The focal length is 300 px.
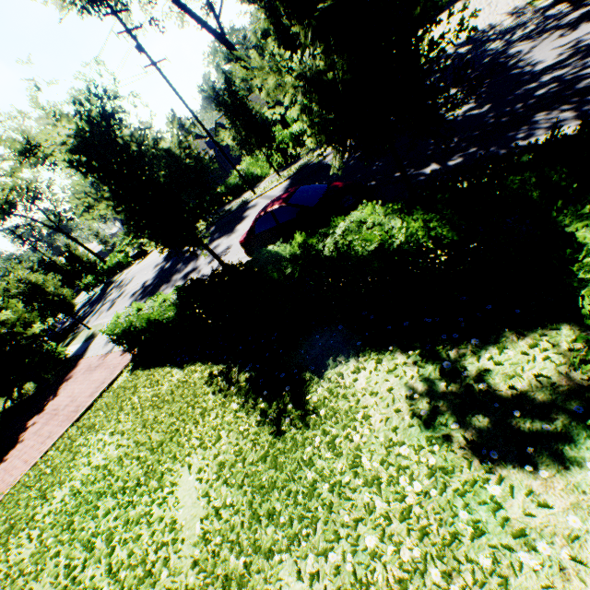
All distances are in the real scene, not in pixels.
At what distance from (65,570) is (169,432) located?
2486 mm

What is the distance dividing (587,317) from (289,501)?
3.89m

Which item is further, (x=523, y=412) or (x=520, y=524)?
(x=523, y=412)

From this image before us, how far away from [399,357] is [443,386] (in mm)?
863

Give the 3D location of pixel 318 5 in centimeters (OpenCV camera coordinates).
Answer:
(32, -396, 403)

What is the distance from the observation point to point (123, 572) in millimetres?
4332

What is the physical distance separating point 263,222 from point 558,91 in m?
8.59

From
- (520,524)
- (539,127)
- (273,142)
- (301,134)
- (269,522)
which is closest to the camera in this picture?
(520,524)

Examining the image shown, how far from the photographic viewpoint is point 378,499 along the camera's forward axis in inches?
128

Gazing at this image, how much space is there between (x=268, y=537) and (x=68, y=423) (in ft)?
36.8

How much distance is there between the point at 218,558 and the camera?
12.2 feet

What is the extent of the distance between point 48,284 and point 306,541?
1062 inches

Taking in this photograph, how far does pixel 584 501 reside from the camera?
2.41 m

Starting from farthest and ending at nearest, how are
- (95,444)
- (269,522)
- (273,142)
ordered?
(273,142) → (95,444) → (269,522)

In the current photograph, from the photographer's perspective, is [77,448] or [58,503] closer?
[58,503]

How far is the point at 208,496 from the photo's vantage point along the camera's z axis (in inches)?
180

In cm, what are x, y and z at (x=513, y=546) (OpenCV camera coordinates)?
(180, 207, 243)

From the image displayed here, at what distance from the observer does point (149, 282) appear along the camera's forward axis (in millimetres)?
22953

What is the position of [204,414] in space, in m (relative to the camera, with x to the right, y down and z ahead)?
(-1.95, 2.56, 6.33)

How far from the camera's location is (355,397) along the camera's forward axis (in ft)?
14.8

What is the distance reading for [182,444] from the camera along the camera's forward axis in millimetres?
5875

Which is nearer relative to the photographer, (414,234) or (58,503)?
(414,234)

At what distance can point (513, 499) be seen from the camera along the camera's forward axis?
2658mm
